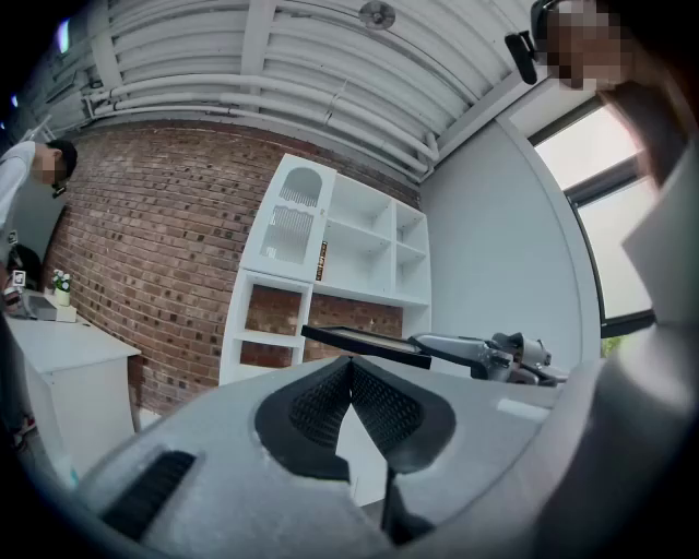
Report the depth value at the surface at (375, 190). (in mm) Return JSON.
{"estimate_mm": 931}

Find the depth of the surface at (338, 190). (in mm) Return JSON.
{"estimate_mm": 942}

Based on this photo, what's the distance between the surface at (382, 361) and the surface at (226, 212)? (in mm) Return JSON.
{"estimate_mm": 1157}

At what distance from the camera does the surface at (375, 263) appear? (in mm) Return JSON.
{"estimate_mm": 1011}

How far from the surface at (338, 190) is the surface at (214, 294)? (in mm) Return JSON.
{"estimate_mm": 925}

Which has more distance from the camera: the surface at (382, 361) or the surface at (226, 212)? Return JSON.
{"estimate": "surface at (226, 212)"}

